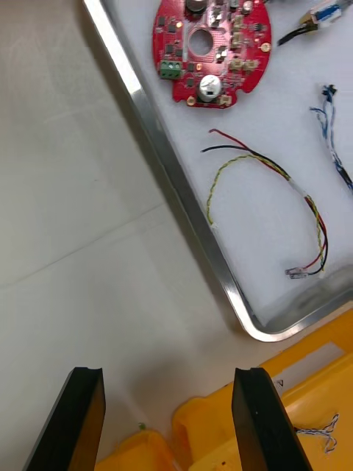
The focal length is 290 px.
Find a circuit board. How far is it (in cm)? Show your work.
Pixel: (239, 41)
Opposite edges: (153, 54), (270, 54)
Apparent size = 270 - 153 = 117 px
Actual size ≈ 9.0 cm
Distance from the camera = focal length × actual size / apparent size = 290 × 9.0 / 117 = 22.3 cm
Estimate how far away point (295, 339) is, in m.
0.310
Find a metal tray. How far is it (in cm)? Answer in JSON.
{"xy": [310, 306], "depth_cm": 28.0}
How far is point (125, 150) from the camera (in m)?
0.230
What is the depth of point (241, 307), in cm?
25.4
